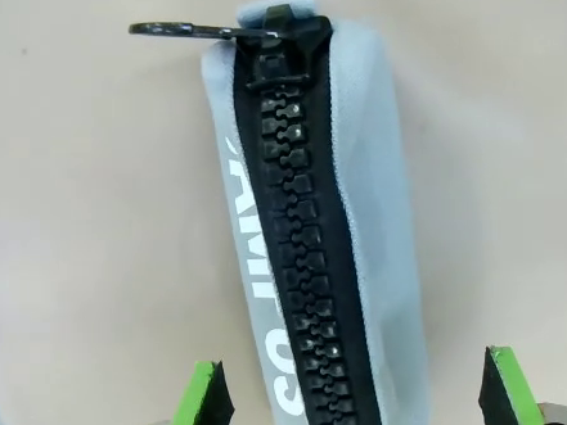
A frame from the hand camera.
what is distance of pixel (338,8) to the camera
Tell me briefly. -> It's 22.3 cm away.
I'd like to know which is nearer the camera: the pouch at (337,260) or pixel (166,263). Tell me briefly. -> Should be the pouch at (337,260).
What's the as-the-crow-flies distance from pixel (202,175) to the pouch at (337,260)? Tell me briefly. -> Looks like 11.4 cm.
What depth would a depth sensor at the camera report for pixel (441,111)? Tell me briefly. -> Close to 22.6 cm.
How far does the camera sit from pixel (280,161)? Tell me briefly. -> It's roughly 14.3 cm from the lens.
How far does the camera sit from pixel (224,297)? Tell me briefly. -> Roughly 24.8 cm from the viewpoint.
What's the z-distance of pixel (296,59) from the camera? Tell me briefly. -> That's 14.9 cm.
